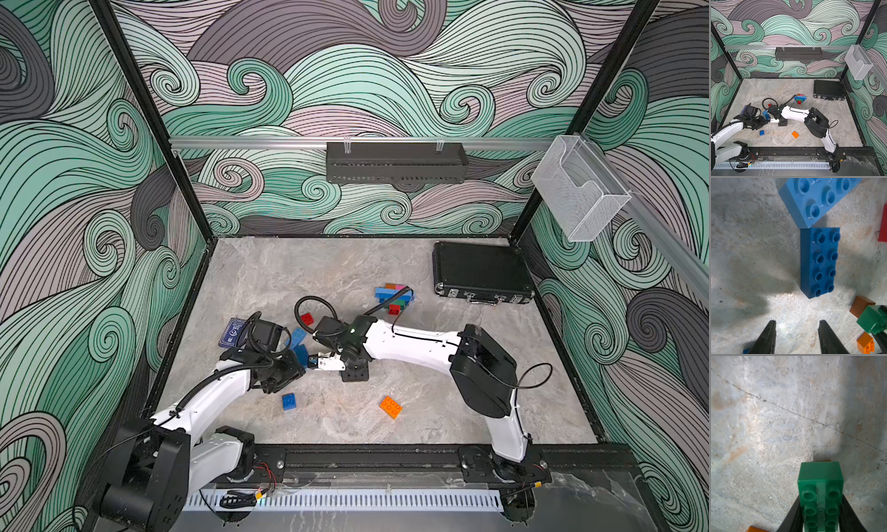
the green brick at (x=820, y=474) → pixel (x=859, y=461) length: 7 cm
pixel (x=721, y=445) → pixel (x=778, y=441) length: 5 cm
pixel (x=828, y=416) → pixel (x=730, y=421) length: 8 cm
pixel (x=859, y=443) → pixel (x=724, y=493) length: 16 cm
